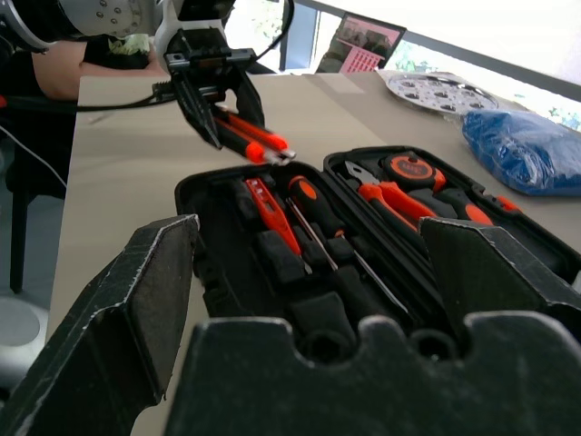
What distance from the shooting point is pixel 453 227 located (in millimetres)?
83

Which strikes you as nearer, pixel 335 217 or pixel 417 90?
pixel 335 217

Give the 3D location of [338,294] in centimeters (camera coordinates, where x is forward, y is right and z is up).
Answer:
(24.2, 3.4, -5.4)

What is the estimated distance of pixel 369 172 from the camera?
378 mm

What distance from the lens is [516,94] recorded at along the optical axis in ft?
2.800

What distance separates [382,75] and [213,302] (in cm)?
68.0

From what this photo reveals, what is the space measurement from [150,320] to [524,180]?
446mm

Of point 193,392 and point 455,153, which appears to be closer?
point 193,392

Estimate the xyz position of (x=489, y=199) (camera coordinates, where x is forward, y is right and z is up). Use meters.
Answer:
(0.344, 0.195, 0.015)

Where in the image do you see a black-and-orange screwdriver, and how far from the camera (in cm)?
(314, 206), 31.4 cm

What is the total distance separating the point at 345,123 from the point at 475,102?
28.5 centimetres

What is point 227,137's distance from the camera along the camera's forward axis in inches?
11.88

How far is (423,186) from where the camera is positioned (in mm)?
365

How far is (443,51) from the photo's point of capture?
95.1 cm

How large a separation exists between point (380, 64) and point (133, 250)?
1037 millimetres

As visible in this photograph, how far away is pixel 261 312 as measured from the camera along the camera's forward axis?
0.750ft

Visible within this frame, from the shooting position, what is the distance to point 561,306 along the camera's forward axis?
5.6 centimetres

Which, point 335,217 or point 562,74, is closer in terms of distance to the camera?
point 335,217
